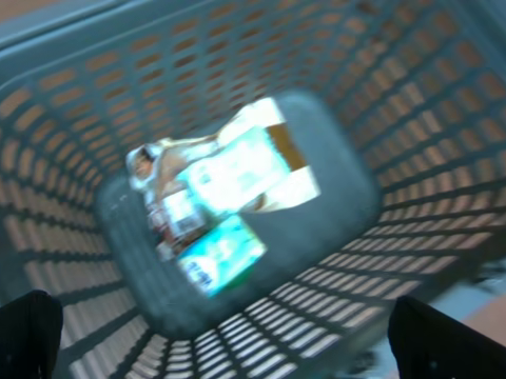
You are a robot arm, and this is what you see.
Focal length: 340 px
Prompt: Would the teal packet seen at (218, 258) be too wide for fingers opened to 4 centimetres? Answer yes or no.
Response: yes

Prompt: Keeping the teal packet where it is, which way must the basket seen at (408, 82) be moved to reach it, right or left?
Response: left

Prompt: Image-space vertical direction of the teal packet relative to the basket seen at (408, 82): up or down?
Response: down

